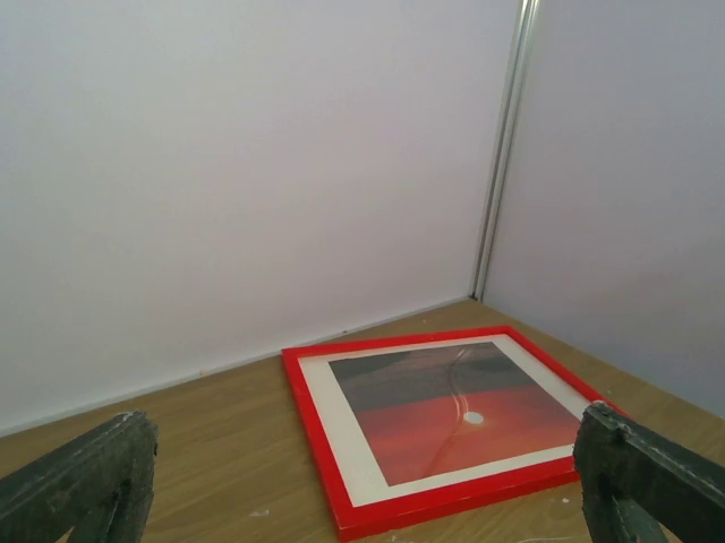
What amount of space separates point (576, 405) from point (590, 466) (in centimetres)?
62.3

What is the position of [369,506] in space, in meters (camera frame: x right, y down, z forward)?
(0.009, 0.234, 0.450)

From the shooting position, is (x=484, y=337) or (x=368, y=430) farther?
(x=484, y=337)

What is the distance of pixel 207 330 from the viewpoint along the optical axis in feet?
2.216

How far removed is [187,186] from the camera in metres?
0.583

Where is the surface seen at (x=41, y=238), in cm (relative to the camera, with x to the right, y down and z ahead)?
(-36.6, -4.4, 50.4)

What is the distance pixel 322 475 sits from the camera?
48.0cm

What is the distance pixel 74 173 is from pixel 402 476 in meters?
0.505

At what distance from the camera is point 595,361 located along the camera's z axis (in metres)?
0.784

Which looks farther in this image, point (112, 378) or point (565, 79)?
point (565, 79)

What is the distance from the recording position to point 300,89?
0.631 metres

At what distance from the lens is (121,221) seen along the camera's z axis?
54.9 centimetres

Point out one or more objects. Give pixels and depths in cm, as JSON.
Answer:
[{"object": "white mat", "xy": [337, 430], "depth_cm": 55.3}]

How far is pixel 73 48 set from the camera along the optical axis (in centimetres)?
46.1

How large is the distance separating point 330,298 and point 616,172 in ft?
1.800

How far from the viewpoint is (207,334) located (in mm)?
678

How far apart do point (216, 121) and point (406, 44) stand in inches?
13.34

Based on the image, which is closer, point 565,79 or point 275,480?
point 275,480
